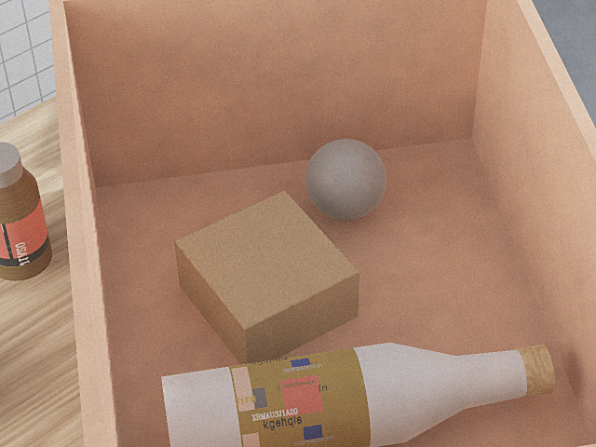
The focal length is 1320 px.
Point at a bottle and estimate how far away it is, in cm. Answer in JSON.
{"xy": [345, 396], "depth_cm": 75.6}
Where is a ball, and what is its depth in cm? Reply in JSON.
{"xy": [345, 179], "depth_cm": 89.0}
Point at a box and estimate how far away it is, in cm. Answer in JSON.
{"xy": [267, 279], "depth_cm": 83.1}
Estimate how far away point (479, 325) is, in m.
0.863
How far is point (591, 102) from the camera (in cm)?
213.0
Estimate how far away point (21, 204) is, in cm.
85.3
